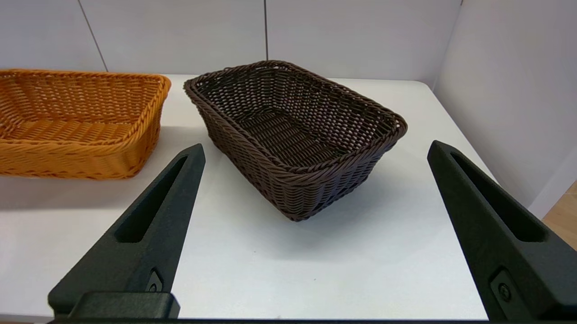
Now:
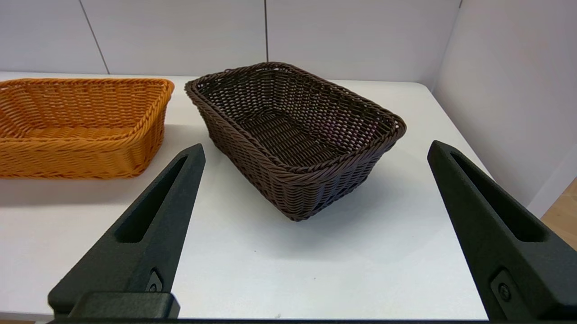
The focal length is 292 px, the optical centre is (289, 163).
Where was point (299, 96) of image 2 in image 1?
[299, 94]
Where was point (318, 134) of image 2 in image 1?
[318, 133]
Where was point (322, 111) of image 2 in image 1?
[322, 110]
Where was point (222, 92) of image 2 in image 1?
[222, 91]
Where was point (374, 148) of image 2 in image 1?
[375, 147]
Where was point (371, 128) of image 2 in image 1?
[372, 127]
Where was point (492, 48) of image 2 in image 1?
[493, 47]
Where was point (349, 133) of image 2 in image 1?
[349, 132]
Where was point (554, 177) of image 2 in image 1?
[556, 178]
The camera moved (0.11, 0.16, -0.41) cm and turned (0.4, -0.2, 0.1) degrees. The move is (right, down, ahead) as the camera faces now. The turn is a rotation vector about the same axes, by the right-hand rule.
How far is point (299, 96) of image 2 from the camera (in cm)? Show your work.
Same point in image 1: (299, 94)
Lens distortion: small
Corrected for the turn = (299, 94) rotated by (-0.4, 0.2, -0.1) degrees = (300, 96)
Shift in x = 300 - 299 = 1 px, too small to triangulate
Estimated depth ~ 47.7 cm
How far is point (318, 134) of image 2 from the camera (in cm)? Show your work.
Same point in image 1: (318, 133)
Lens distortion: small
Corrected for the turn = (318, 133) rotated by (-0.4, 0.2, -0.1) degrees = (319, 135)
Shift in x = 319 - 318 = 1 px, too small to triangulate
Estimated depth ~ 46.0 cm
